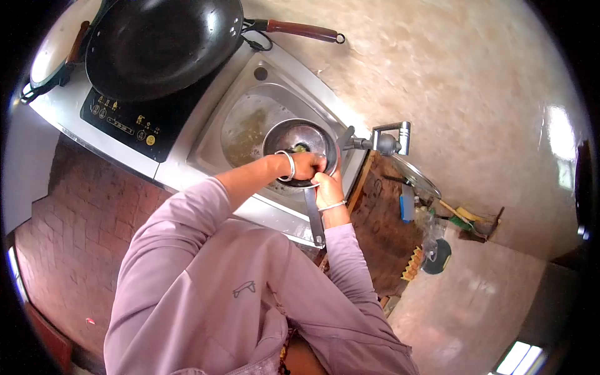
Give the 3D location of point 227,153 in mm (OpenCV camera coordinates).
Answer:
(-214, -113, 554)

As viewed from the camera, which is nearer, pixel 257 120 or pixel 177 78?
pixel 177 78

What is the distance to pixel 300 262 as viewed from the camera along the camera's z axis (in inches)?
12.17

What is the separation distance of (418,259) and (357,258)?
145.3 centimetres

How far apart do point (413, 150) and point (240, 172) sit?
72.1 cm

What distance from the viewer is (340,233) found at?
356 mm

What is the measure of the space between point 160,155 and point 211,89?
205 millimetres

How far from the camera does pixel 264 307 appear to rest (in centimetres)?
19.2

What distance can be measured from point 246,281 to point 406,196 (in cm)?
95.1

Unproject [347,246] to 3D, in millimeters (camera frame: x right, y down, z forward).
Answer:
(94, 108, 348)

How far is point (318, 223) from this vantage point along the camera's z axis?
1.381 feet

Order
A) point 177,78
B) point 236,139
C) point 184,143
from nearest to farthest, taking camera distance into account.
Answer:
point 177,78 → point 184,143 → point 236,139

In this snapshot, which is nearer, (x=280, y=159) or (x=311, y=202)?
(x=280, y=159)

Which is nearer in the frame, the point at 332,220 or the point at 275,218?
the point at 332,220

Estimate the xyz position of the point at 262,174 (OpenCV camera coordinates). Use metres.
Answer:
(-0.056, -0.025, 0.303)

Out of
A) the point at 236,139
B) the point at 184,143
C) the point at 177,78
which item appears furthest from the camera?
the point at 236,139

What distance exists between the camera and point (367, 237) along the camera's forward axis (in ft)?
2.865

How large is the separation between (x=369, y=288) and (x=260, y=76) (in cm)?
56.7

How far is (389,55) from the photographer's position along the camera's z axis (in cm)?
33.6

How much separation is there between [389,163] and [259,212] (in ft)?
2.192

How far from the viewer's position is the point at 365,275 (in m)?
0.338

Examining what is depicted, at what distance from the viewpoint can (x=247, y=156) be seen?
23.20 inches

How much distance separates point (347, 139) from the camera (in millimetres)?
563
